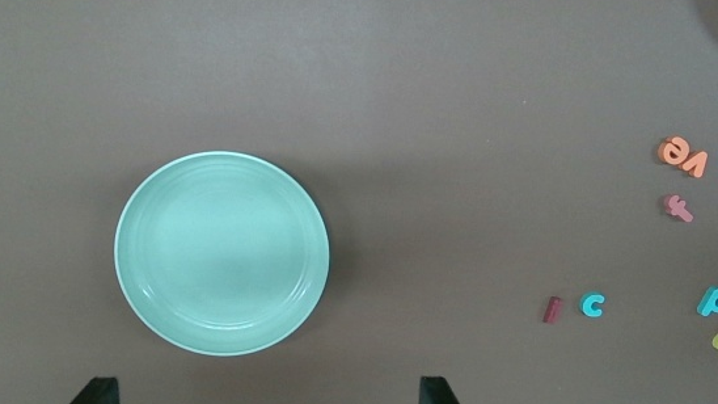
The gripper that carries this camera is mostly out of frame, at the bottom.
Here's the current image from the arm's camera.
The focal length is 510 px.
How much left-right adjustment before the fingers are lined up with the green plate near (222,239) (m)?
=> The sideways correction needed to align the end effector with the green plate near (222,239) is 0.068 metres left.
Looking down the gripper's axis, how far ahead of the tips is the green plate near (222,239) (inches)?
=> The fingertips would draw level with the green plate near (222,239) after a forward move of 12.8 inches.
